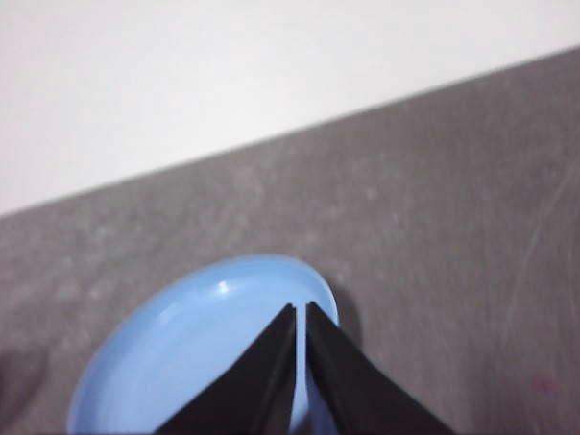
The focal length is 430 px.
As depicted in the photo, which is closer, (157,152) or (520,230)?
(520,230)

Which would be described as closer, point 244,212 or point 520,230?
point 520,230

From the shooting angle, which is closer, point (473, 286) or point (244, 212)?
point (473, 286)

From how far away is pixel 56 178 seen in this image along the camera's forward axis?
82.7cm

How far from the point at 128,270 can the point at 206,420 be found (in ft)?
1.54

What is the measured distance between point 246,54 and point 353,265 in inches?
17.57

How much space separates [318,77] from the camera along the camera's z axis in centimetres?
68.8

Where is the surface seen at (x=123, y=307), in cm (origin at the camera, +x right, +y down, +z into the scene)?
(-16.7, 9.1, 44.1)

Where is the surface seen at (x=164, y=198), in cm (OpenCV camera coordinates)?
(-19.2, -2.9, 66.7)

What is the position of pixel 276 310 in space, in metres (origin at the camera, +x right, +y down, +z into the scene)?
(-0.011, 0.075, 0.348)

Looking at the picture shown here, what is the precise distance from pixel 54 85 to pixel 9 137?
0.15m

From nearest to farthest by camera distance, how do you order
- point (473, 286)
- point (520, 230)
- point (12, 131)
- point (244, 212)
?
point (473, 286)
point (520, 230)
point (244, 212)
point (12, 131)

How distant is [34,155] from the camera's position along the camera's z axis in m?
0.80

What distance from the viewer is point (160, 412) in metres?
0.30

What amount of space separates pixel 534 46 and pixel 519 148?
30.2cm

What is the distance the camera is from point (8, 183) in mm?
842

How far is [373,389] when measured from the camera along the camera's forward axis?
0.08m

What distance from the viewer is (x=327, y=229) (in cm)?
43.0

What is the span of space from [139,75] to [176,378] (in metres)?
0.55

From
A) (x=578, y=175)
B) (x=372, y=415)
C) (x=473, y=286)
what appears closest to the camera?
(x=372, y=415)

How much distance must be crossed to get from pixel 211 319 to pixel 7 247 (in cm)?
54.5

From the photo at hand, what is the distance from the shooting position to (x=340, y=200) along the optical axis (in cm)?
47.3

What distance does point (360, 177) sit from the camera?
1.648 feet
